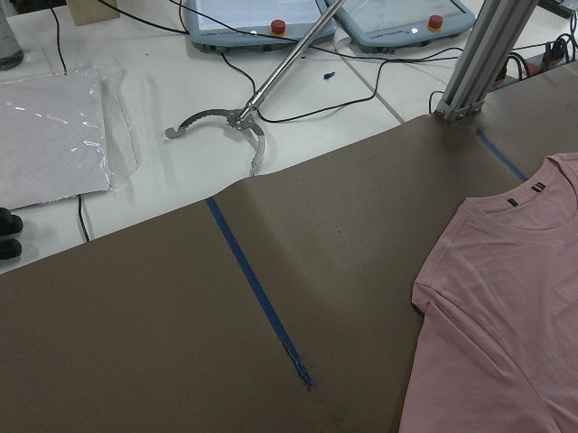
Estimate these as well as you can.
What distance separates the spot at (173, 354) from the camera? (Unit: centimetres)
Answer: 41.5 cm
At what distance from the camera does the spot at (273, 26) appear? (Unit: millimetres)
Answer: 843 mm
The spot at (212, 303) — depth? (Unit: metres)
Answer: 0.447 m
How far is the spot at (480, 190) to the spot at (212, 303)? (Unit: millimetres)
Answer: 376 mm
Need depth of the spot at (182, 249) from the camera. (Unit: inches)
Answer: 18.9 in
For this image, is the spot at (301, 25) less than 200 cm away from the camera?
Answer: yes
